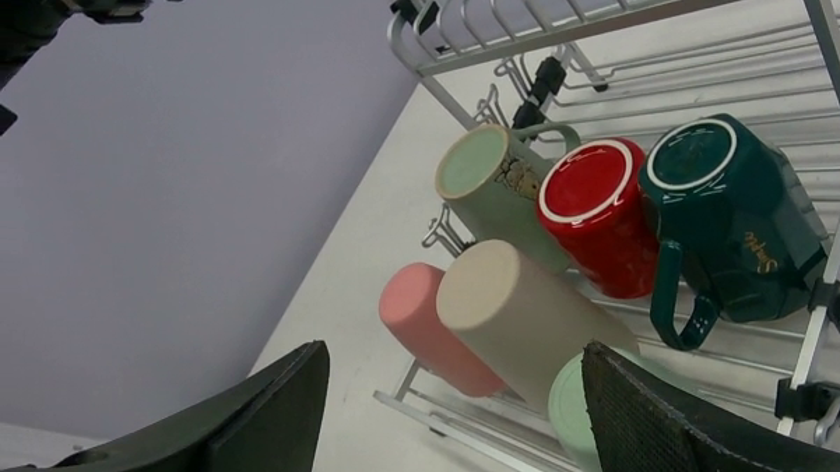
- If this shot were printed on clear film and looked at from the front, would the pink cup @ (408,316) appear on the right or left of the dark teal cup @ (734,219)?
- Left
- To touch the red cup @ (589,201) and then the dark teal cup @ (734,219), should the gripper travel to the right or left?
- Right
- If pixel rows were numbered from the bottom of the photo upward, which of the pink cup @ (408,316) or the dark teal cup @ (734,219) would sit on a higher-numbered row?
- The dark teal cup
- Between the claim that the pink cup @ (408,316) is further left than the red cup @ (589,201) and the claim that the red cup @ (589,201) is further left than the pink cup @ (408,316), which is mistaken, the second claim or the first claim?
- The second claim
